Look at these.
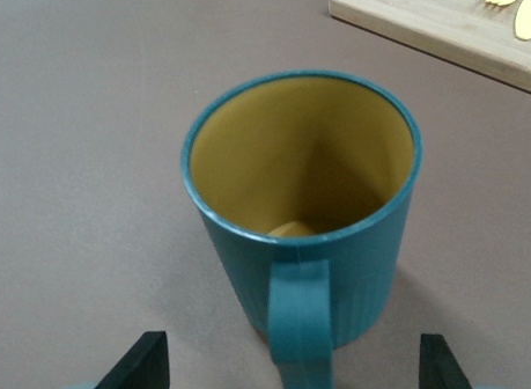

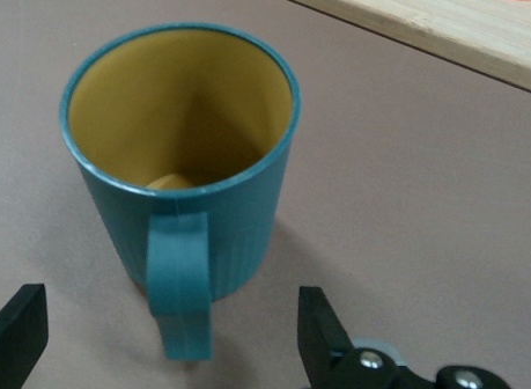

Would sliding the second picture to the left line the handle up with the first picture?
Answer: No
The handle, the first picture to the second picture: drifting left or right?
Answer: Left
